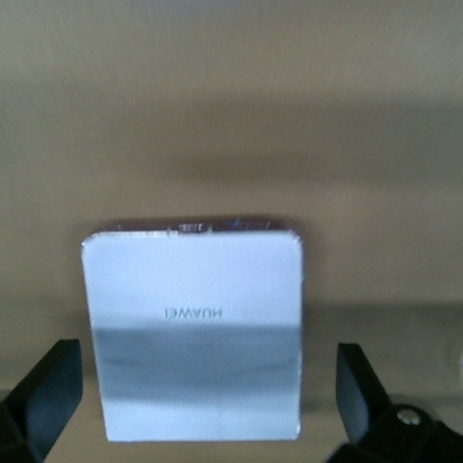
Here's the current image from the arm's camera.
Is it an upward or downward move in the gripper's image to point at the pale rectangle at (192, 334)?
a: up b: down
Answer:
a: up
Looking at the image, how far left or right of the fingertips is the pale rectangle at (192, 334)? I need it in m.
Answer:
Left: 0.006 m.
